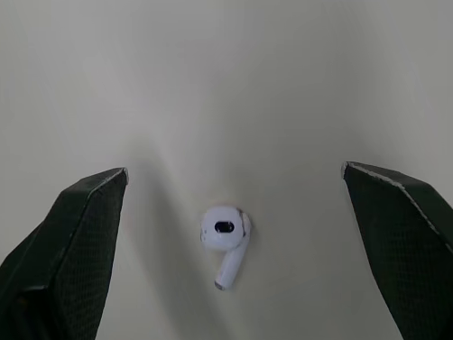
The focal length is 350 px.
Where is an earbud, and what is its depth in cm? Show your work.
Pixel: (226, 228)
Opposite edges: (226, 206), (226, 289)
Apparent size = 289 - 206 = 83 px
Real size ~ 3.0 cm
Distance from the camera = focal length * real size / apparent size = 350 * 3.0 / 83 = 12.7 cm
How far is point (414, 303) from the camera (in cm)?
6.8
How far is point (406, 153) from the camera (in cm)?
11.7
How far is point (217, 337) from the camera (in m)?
0.130
